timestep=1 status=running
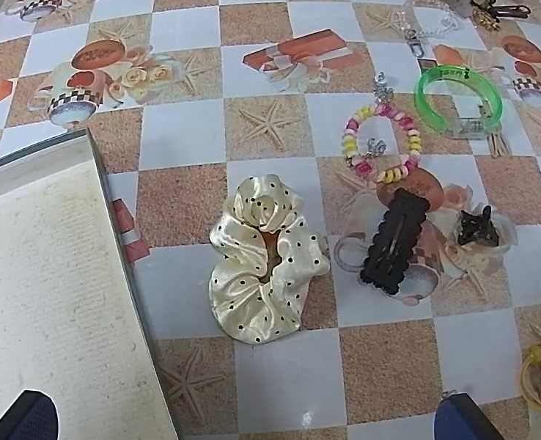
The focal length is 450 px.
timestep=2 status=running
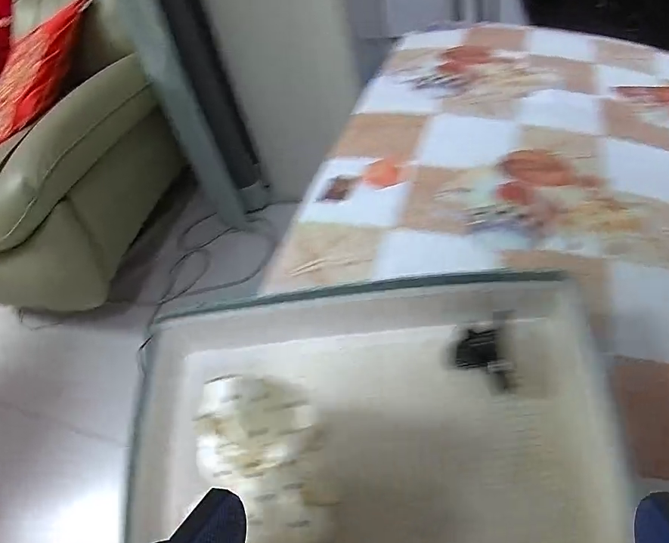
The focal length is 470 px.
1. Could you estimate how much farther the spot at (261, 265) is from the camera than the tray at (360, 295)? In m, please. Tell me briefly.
Depth difference is 0.853 meters.
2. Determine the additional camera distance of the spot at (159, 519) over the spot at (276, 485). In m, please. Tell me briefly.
0.031 meters, approximately.
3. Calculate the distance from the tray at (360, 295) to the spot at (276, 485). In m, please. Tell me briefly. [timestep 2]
Straight line: 0.096 meters.
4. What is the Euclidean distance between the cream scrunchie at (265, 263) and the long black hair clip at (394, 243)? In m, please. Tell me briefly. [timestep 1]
The distance is about 0.092 meters.
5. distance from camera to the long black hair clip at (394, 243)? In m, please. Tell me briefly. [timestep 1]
Close to 0.300 meters.
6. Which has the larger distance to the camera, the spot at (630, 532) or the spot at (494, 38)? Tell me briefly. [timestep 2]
The spot at (494, 38) is more distant.
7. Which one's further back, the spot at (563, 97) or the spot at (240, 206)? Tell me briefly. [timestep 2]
I think the spot at (240, 206).
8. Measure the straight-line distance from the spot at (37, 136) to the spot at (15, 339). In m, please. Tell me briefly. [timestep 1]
About 0.174 meters.
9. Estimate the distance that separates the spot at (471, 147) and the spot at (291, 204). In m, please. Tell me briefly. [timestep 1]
Somewhere around 0.176 meters.
